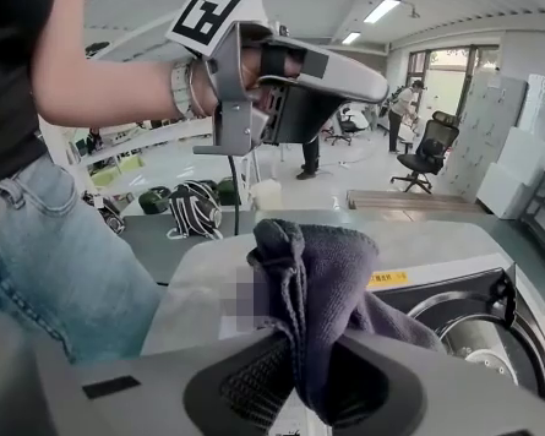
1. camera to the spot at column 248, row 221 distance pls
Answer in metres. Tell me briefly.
1.53 m.
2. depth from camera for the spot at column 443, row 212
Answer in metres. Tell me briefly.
Roughly 1.41 m.
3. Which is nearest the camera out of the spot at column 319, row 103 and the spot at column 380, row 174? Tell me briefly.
The spot at column 319, row 103 is in front.
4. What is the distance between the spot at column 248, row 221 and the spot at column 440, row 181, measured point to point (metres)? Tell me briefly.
approx 2.98 m
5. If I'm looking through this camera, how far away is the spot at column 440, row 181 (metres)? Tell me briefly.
That's 2.22 m.
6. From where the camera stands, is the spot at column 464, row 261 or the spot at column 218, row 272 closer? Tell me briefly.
It looks like the spot at column 464, row 261 is nearer.
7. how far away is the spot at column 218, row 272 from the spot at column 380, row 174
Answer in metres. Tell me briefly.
Somewhere around 3.02 m.
